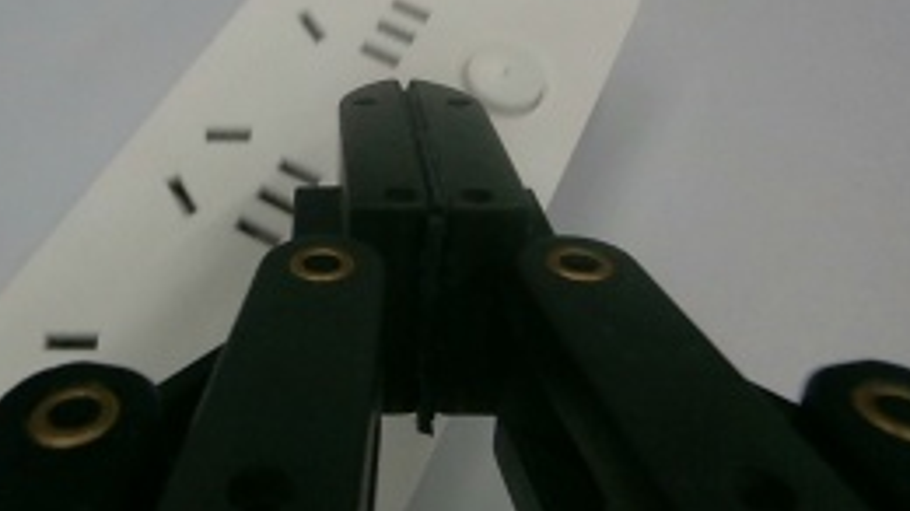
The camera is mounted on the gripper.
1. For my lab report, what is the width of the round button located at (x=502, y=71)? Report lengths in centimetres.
about 1.4 centimetres
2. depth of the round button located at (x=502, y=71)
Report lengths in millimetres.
about 141 millimetres
